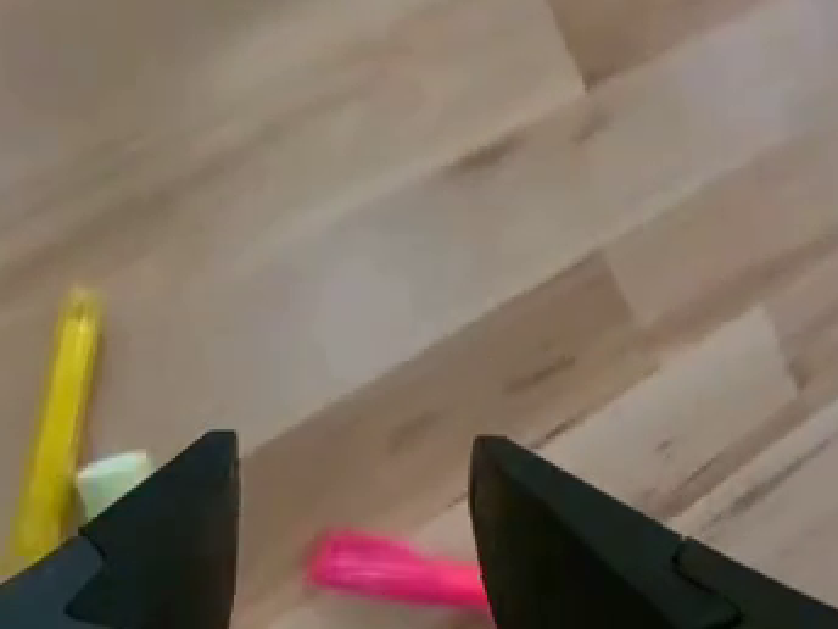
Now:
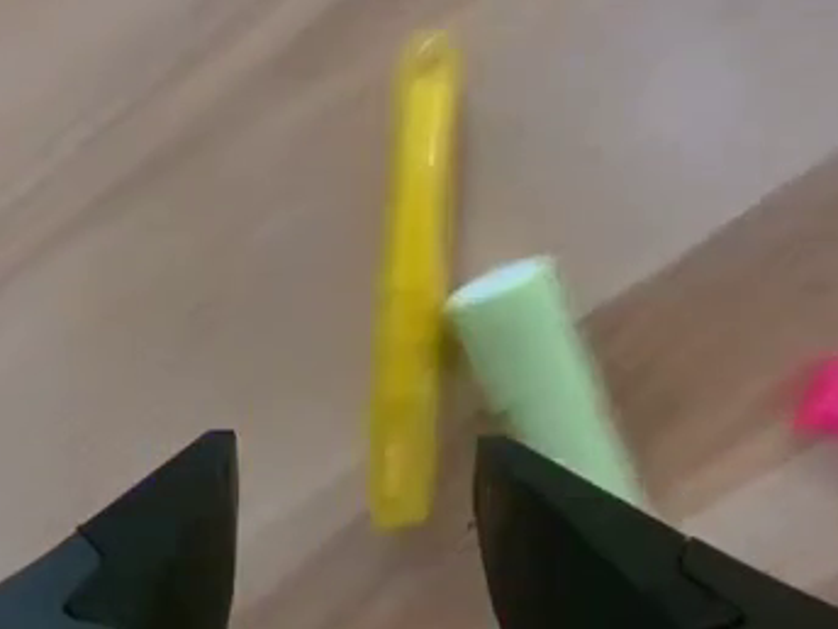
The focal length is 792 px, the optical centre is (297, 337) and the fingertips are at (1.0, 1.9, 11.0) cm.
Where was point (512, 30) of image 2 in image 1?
[142, 296]
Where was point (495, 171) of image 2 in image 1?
[121, 386]
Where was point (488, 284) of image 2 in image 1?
[107, 465]
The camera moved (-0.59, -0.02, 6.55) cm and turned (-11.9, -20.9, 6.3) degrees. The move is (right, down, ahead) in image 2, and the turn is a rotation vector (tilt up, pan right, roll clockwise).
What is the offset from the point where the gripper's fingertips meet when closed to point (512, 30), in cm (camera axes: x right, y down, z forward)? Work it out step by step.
Same point in image 1: (142, 296)
Lens distortion: small
Without the rotation = (142, 296) rotated by (11.9, 20.9, -6.3) degrees = (421, 128)
Parallax in y = 128 − 30 = 98 px
Pixels from centre = 128 − 337 = -209 px
Depth = (focal length × move down − pixels from centre × move ahead) ÷ parallax = (792 × (-0.02) − (-209) × 6.55) ÷ 98 = (-15.84 − (-1368.95)) ÷ 98 = 1353.11 ÷ 98 = 13.8 cm
Right of the camera = (x − centre x) × depth ÷ focal length = (512 − 297) × 13.8 ÷ 792 = 3.7 cm
Down from the camera = (y − centre y) × depth ÷ focal length = (30 − 337) × 13.8 ÷ 792 = -5.3 cm
From the fingertips = (right, down, depth) − fingertips = (3.7, -5.3, 13.8) − (1.0, 1.9, 11.0) = (2.7, -7.2, 2.8) cm
If I closed now, would that point be between the fingertips? no
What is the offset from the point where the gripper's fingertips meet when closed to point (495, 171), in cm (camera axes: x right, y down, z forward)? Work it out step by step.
Same point in image 1: (121, 386)
Lens distortion: small
Without the rotation = (121, 386) rotated by (11.9, 20.9, -6.3) degrees = (411, 222)
Parallax in x = 411 − 495 = -84 px
Pixels from centre = 411 − 297 = 114 px
Depth = (focal length × move right − pixels from centre × move ahead) ÷ parallax = (792 × (-0.59) − 114 × 6.55) ÷ (-84) = (-467.28 − 746.7) ÷ (-84) = -1213.98 ÷ (-84) = 14.5 cm
Right of the camera = (x − centre x) × depth ÷ focal length = (495 − 297) × 14.5 ÷ 792 = 3.6 cm
Down from the camera = (y − centre y) × depth ÷ focal length = (171 − 337) × 14.5 ÷ 792 = -3.0 cm
From the fingertips = (right, down, depth) − fingertips = (3.6, -3.0, 14.5) − (1.0, 1.9, 11.0) = (2.6, -4.9, 3.5) cm
If I closed now, would that point be between the fingertips? no
